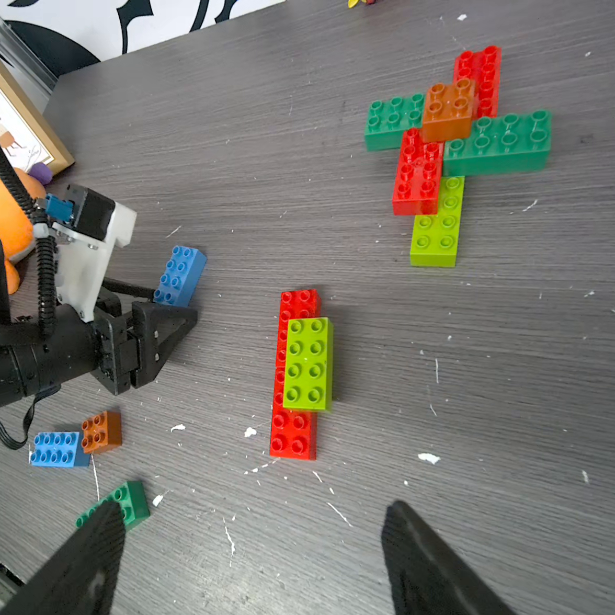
Tell me how wide the toy near (x=101, y=430) is. Measure in cm. No need to be exact.
4
What's the depth to the blue brick near (x=178, y=282), in cm? No need to be exact.
37
Which one is less deep in the scene, the toy near (x=101, y=430) or the lime lego brick near (x=435, y=229)?
lime lego brick
